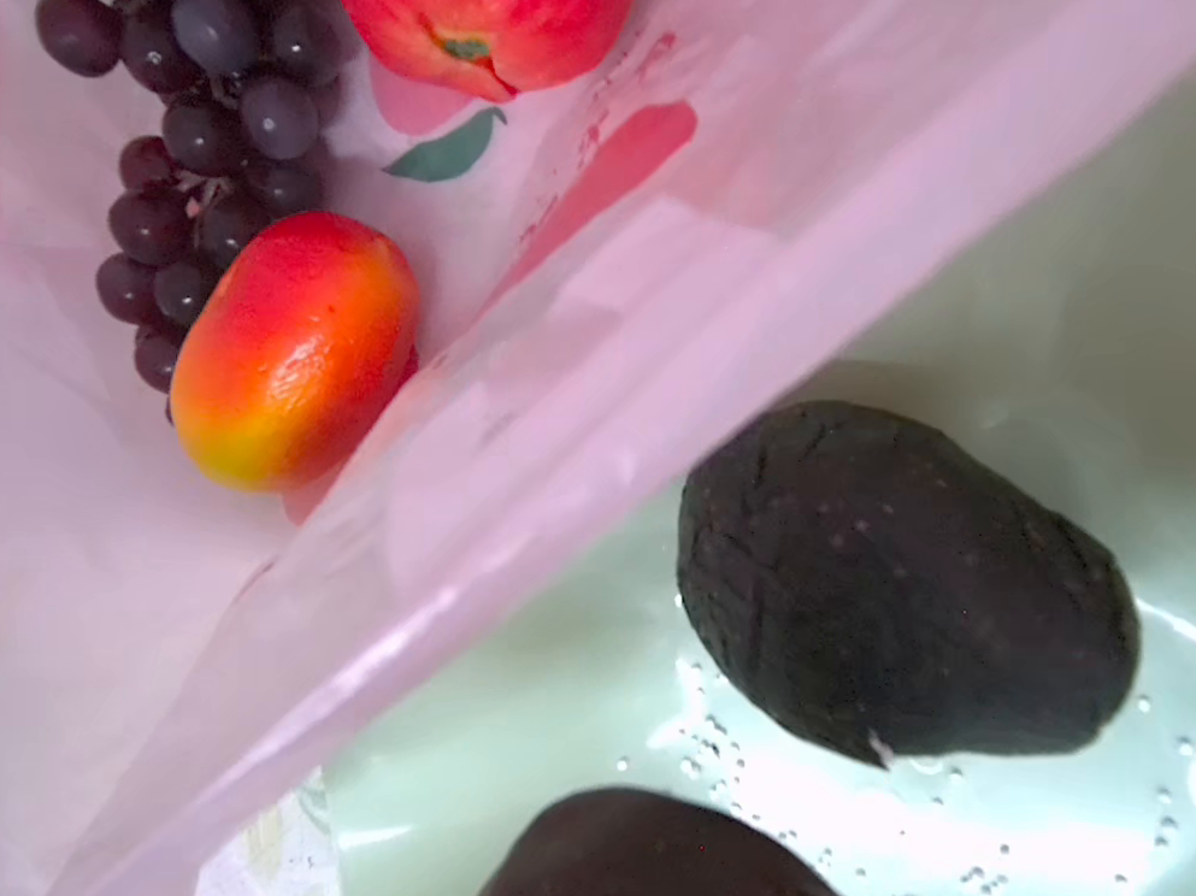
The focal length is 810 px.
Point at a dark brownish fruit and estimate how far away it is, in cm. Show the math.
Location: (906, 609)
Edge pixels: (803, 737), (990, 469)
Size in the image = √((990 - 803)² + (737 - 469)²) = 327 px
True size ≈ 5.2 cm
Distance from the camera = focal length × true size / size in the image = 810 × 5.2 / 327 = 12.9 cm
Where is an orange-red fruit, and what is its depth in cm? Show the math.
Location: (295, 359)
Edge pixels: (208, 475), (381, 234)
Size in the image = √((381 - 208)² + (475 - 234)²) = 297 px
True size ≈ 7.3 cm
Distance from the camera = focal length × true size / size in the image = 810 × 7.3 / 297 = 19.9 cm
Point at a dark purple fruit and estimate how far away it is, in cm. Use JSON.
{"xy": [151, 228], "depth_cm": 21.1}
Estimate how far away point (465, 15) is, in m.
0.16
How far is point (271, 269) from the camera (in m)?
0.19
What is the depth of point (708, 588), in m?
0.14
